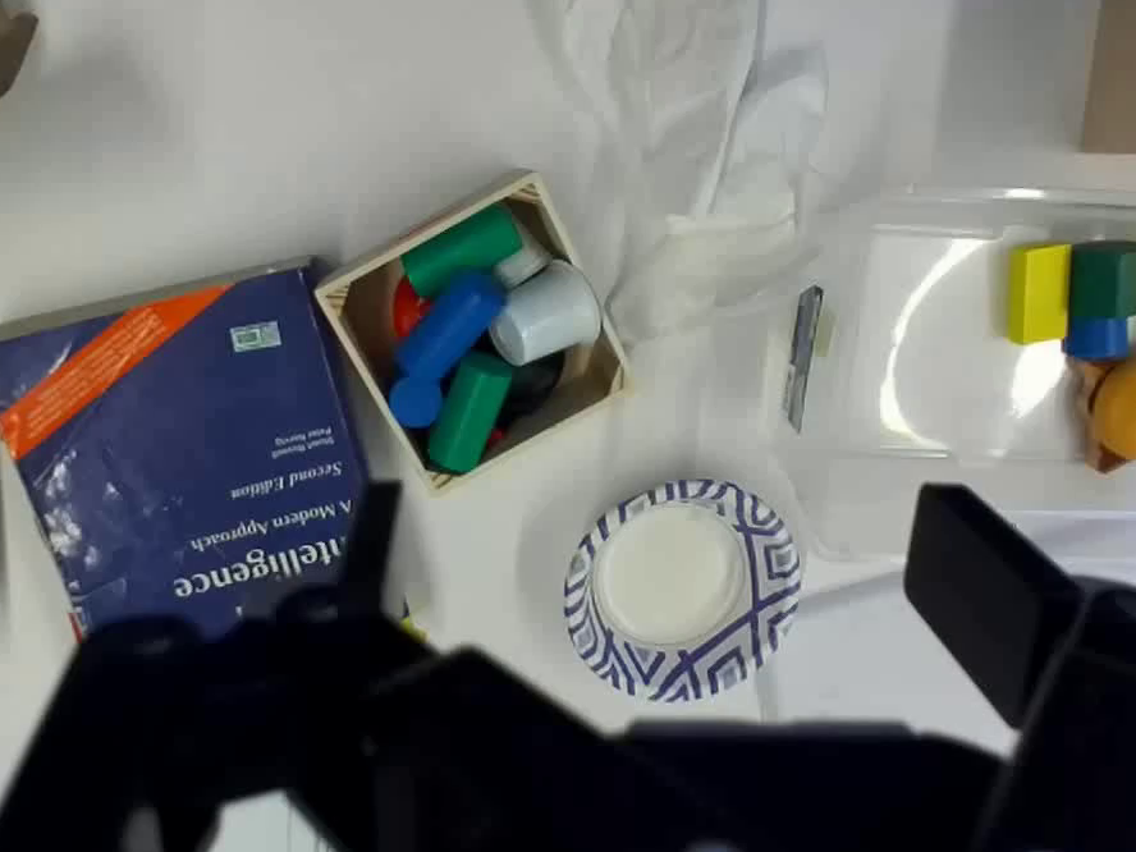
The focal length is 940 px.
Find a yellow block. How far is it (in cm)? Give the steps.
Location: (1036, 291)
Opposite edges: (1035, 341), (1040, 245)
Apparent size = √((1040 − 1035)² + (341 − 245)²) = 96 px
Real size ≈ 5.9 cm
Depth = focal length × real size / apparent size = 940 × 5.9 / 96 = 57.8 cm
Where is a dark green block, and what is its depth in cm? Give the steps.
Location: (1104, 262)
Opposite edges: (1107, 241), (1107, 317)
Apparent size = 317 − 241 = 76 px
Real size ≈ 4.6 cm
Depth = focal length × real size / apparent size = 940 × 4.6 / 76 = 56.9 cm
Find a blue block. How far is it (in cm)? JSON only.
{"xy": [1099, 335], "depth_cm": 58.0}
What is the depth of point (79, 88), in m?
0.508
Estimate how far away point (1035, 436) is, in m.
0.621
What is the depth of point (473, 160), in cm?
53.7
